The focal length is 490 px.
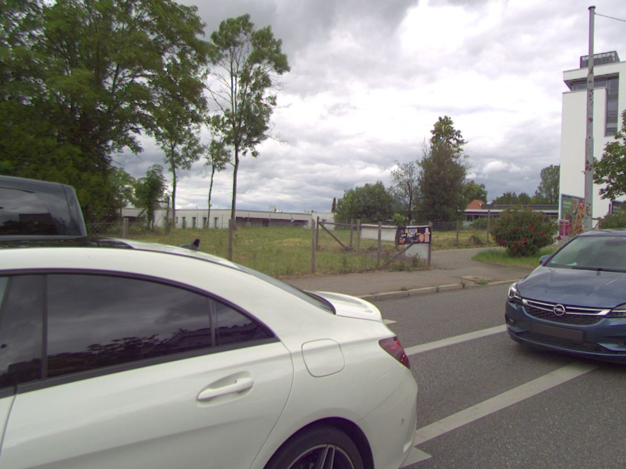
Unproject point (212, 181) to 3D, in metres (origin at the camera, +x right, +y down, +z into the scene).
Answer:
(-8.33, -4.25, 40.97)

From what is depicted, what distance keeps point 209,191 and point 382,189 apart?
22.7 m

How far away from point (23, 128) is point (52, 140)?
4.00ft

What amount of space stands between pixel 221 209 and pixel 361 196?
1803 centimetres

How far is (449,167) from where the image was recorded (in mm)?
57047

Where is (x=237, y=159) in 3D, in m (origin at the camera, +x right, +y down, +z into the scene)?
(-5.10, -4.88, 33.23)

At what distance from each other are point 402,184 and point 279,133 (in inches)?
1192

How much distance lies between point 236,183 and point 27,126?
45.4 ft

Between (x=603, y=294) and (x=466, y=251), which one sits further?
(x=466, y=251)

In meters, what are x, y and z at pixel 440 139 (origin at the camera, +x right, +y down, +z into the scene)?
(15.08, -10.78, 56.63)

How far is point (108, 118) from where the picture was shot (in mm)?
24849

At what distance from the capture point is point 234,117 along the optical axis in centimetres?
3279

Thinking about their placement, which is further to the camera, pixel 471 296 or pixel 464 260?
pixel 464 260

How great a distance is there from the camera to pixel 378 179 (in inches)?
2255

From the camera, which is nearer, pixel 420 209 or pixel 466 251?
pixel 466 251

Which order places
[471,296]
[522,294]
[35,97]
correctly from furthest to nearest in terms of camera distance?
1. [35,97]
2. [471,296]
3. [522,294]

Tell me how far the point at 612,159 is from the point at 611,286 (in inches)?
1017

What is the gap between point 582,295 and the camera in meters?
5.01

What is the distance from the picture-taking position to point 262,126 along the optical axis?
3179 centimetres

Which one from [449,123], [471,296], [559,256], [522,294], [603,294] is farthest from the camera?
[449,123]

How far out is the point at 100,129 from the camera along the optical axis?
2572cm

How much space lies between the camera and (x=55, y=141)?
910 inches

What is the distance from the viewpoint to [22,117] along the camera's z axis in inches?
869
